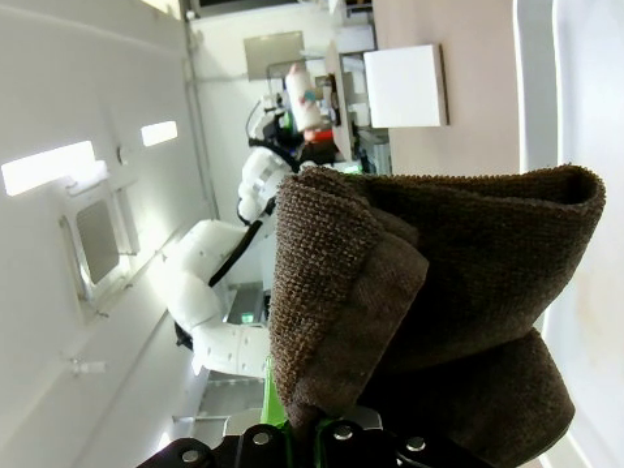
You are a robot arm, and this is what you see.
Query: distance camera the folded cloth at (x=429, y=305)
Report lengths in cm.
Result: 11.9 centimetres
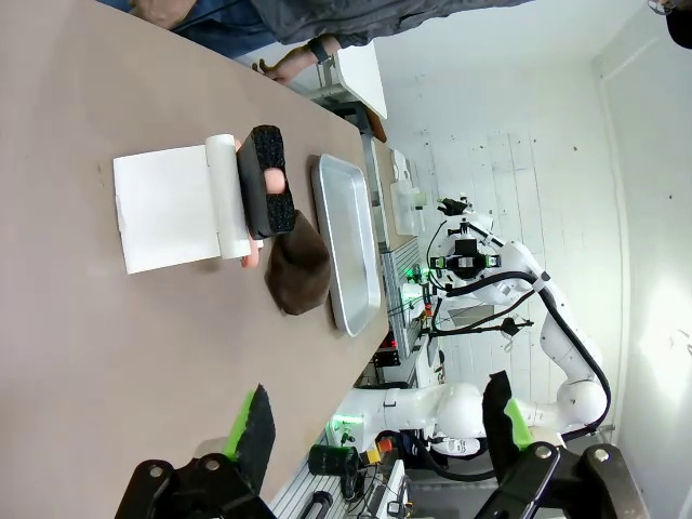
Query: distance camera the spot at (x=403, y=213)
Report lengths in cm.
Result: 223.8 centimetres
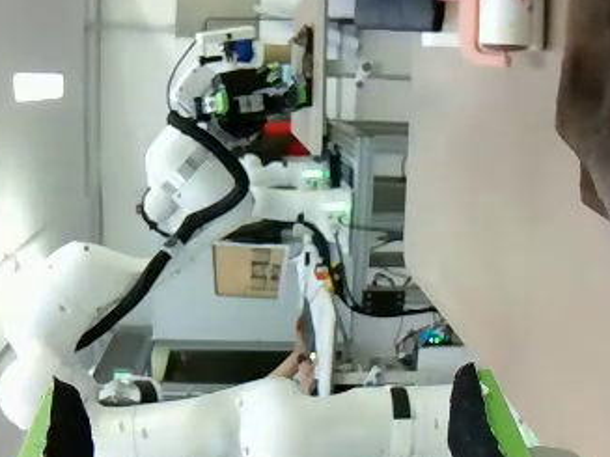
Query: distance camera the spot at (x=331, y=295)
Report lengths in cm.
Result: 257.6 centimetres
